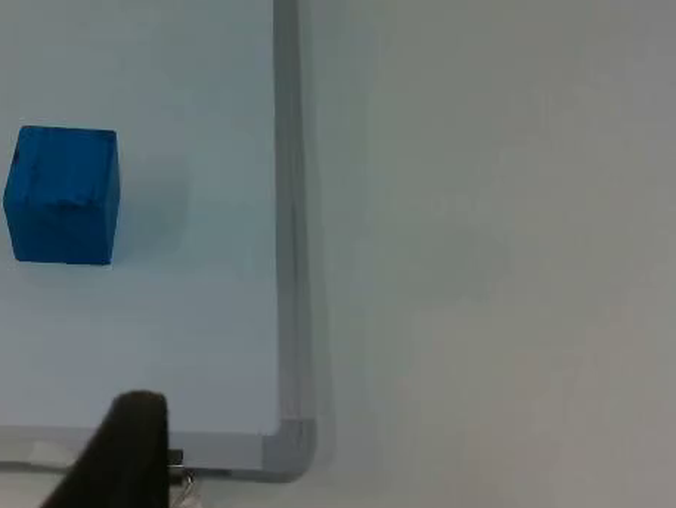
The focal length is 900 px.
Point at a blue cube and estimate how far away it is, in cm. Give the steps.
Position in the image: (62, 191)
Edges: (57, 261), (65, 129)
Apparent size = √((65 − 57)² + (261 − 129)²) = 132 px
Physical size ≈ 6.8 cm
Depth = focal length × physical size / apparent size = 900 × 6.8 / 132 = 46.4 cm
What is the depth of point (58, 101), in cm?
54.1
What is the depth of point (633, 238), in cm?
48.2
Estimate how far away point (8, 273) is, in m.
0.46
